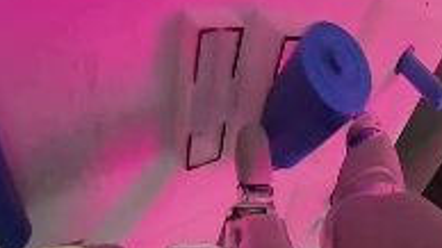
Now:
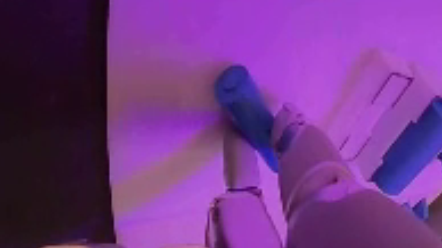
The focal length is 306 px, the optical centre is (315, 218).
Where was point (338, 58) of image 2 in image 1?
[132, 45]
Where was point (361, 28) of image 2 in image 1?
out of view
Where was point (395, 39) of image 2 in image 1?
out of view
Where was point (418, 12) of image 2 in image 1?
out of view
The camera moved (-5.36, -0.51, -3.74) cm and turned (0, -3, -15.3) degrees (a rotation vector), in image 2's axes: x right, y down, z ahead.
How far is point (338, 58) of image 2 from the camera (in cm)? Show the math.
Same point in image 1: (132, 45)
Lens distortion: too large to triangulate
Depth by eye: about 12.8 cm
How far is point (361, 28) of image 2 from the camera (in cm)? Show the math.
Same point in image 1: out of view, so can't triangulate
Depth by eye: about 12.0 cm
